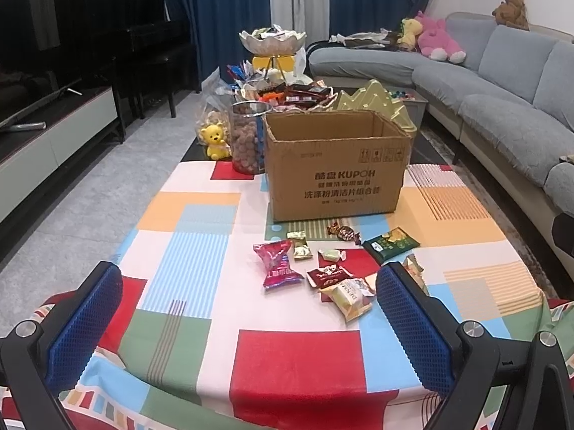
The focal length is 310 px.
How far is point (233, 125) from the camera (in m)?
0.644
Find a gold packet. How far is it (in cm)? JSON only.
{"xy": [301, 248], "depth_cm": 46.7}
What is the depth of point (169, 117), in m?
2.322
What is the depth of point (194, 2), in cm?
256.0
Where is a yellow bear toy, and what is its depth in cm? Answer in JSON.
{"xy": [212, 135], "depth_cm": 72.9}
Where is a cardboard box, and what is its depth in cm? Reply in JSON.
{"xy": [332, 164], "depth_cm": 46.6}
